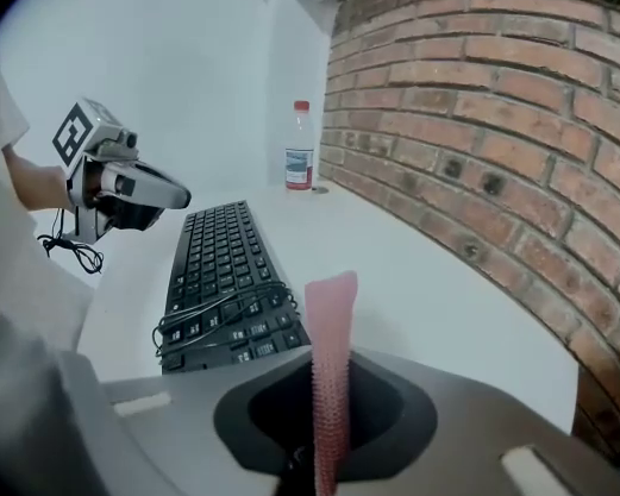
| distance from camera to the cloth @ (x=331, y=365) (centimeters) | 7 |
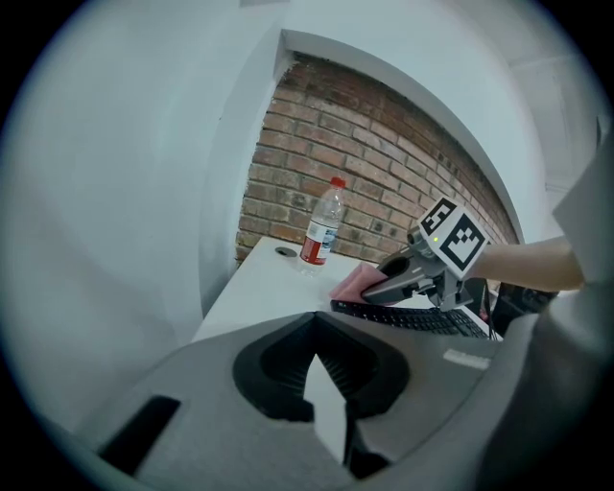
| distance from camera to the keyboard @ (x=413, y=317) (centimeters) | 23 |
